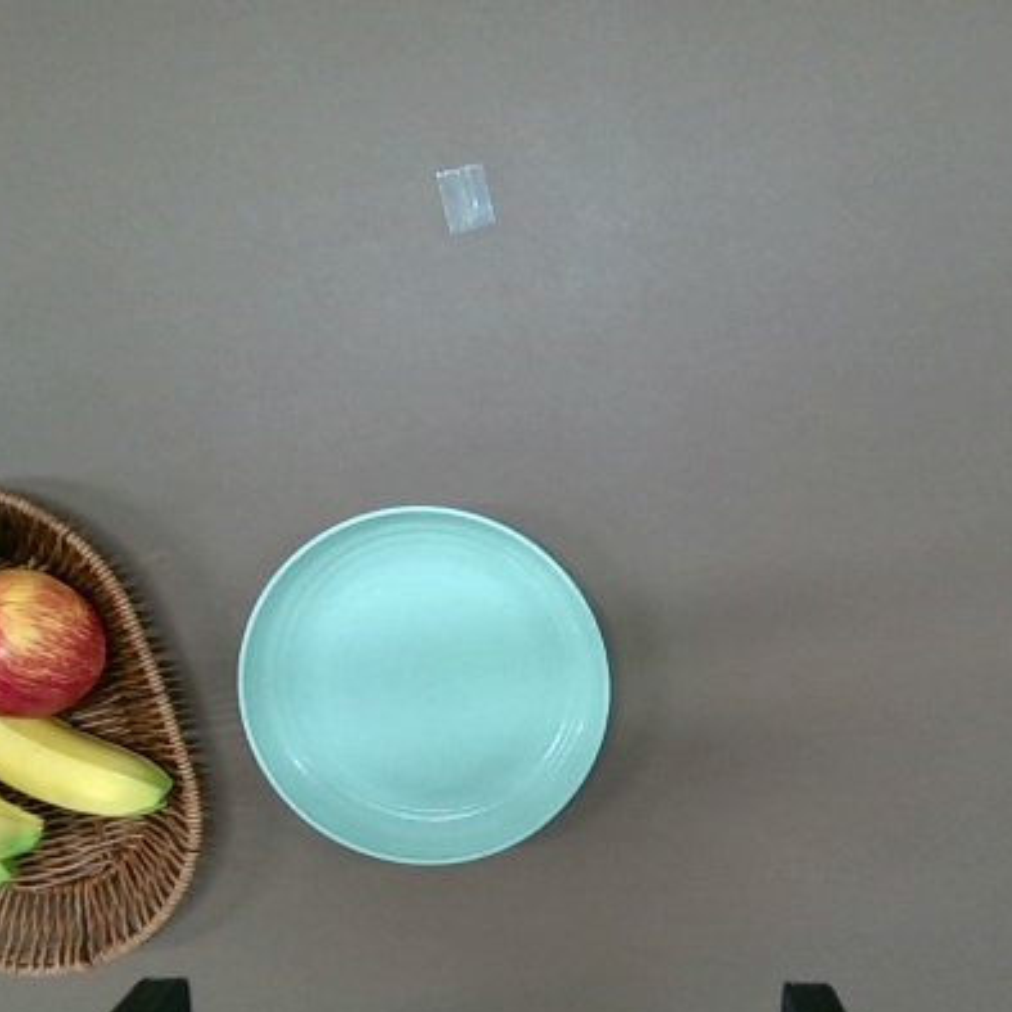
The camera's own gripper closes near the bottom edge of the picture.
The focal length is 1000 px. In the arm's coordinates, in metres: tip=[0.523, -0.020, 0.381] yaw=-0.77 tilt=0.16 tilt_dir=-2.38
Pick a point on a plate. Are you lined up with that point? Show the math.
Plate: at (422, 674)
Spot straight below the gripper: (536, 573)
Gap right in the image ≈ -0.065 m
Gap up in the image ≈ -0.058 m
Image right, in the arm's axes = (cos(yaw), sin(yaw)) = (cos(-0.77), sin(-0.77)) = (0.718, -0.696)
Image up, in the arm's axes = (-sin(yaw), cos(yaw)) = (0.696, 0.718)
Move = gap right × image right + gap up × image up = -0.065 × (0.718, -0.696) + (-0.058) × (0.696, 0.718) = (-0.087, 0.004) m
Goal = tip + move = (0.523, -0.020) + (-0.087, 0.004) = (0.436, -0.016) m
Length of the move = √((-0.087)² + 0.004²) = 0.087 m
Lined up (within 0.02 m)? 0.087 ≥ 0.02, so no
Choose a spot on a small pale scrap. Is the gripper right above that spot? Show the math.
Small pale scrap: at (468, 204)
Spot straight below the gripper: (536, 573)
Gap right in the image ≈ -0.030 m
Gap up in the image ≈ 0.186 m
Image right, in the arm's axes = (cos(yaw), sin(yaw)) = (cos(-0.77), sin(-0.77)) = (0.718, -0.696)
Image up, in the arm's axes = (-sin(yaw), cos(yaw)) = (0.696, 0.718)
Move = gap right × image right + gap up × image up = -0.030 × (0.718, -0.696) + 0.186 × (0.696, 0.718) = (0.108, 0.154) m
Goal = tip + move = (0.523, -0.020) + (0.108, 0.154) = (0.631, 0.134) m
Length of the move = √(0.108² + 0.154²) = 0.188 m
Lined up (within 0.02 m)? 0.188 ≥ 0.02, so no
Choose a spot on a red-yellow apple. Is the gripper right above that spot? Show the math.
Red-yellow apple: at (16, 648)
Spot straight below the gripper: (536, 573)
Gap right in the image ≈ -0.246 m
Gap up in the image ≈ -0.020 m
Image right, in the arm's axes = (cos(yaw), sin(yaw)) = (cos(-0.77), sin(-0.77)) = (0.718, -0.696)
Image up, in the arm's axes = (-sin(yaw), cos(yaw)) = (0.696, 0.718)
Move = gap right × image right + gap up × image up = -0.246 × (0.718, -0.696) + (-0.020) × (0.696, 0.718) = (-0.191, 0.157) m
Goal = tip + move = (0.523, -0.020) + (-0.191, 0.157) = (0.332, 0.137) m
Length of the move = √((-0.191)² + 0.157²) = 0.247 m
Lined up (within 0.02 m)? 0.247 ≥ 0.02, so no
